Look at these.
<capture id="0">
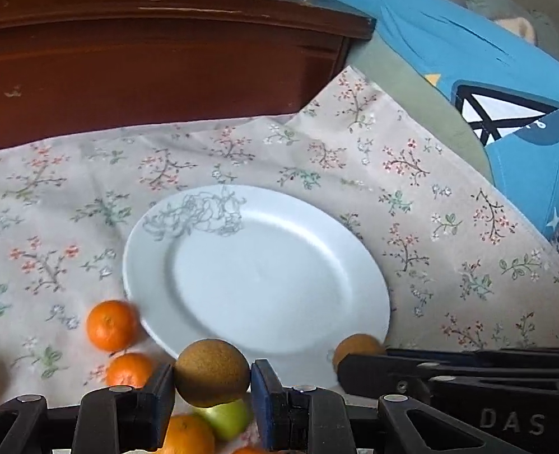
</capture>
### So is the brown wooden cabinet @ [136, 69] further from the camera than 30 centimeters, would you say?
yes

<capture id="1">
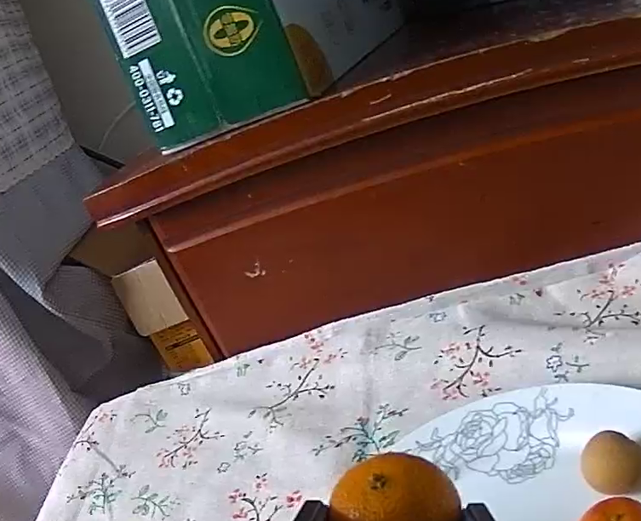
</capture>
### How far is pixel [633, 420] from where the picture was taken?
26.5 centimeters

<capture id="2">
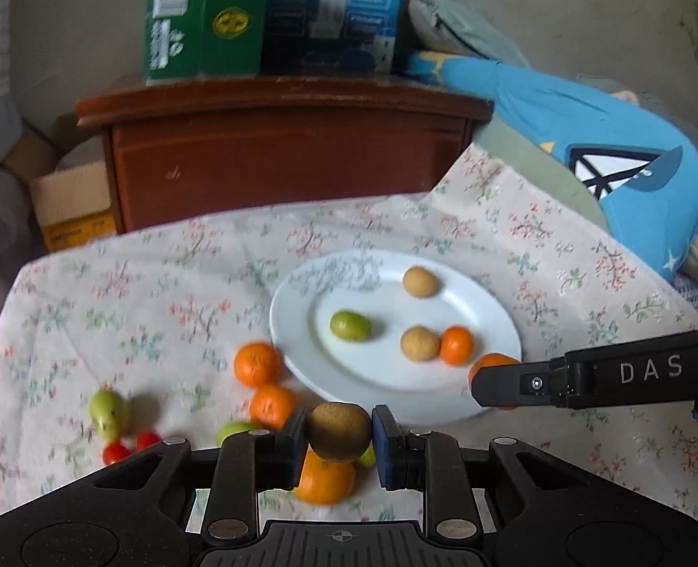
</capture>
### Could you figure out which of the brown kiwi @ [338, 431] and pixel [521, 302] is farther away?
pixel [521, 302]

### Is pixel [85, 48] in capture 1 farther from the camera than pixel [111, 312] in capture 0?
yes

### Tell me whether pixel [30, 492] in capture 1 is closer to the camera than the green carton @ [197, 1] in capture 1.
no

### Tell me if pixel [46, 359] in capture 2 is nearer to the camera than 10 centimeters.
no

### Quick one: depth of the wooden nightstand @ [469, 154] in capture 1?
37.5 centimeters

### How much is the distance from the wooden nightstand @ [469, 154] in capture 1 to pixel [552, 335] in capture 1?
12.0 centimeters

